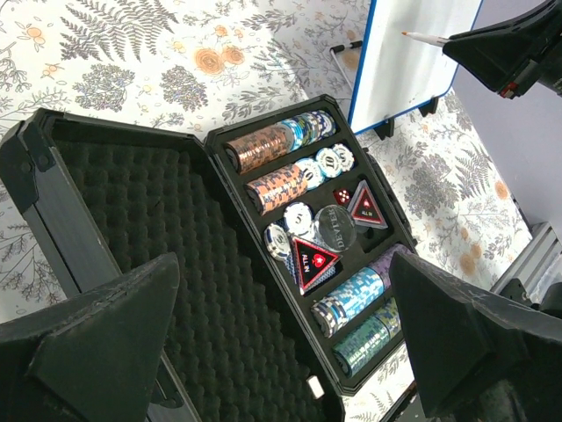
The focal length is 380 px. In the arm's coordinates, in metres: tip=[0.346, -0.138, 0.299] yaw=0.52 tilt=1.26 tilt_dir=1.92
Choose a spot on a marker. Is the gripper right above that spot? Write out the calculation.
Marker: at (432, 40)
Where the gripper would land: (152, 316)
Gap right in the image ~ 0.256 m
Gap up in the image ~ 0.326 m
Image right, in the arm's axes = (cos(yaw), sin(yaw)) = (cos(0.52), sin(0.52)) = (0.868, 0.497)
Image up, in the arm's axes = (-sin(yaw), cos(yaw)) = (-0.497, 0.868)
Move = gap right * image right + gap up * image up = 0.256 * (0.868, 0.497) + 0.326 * (-0.497, 0.868) = (0.060, 0.410) m
Goal = tip + move = (0.346, -0.138) + (0.060, 0.410) = (0.406, 0.272) m
Length of the move = sqrt(0.060**2 + 0.410**2) = 0.414 m
Lined up (within 0.02 m)? 0.414 >= 0.02, so no
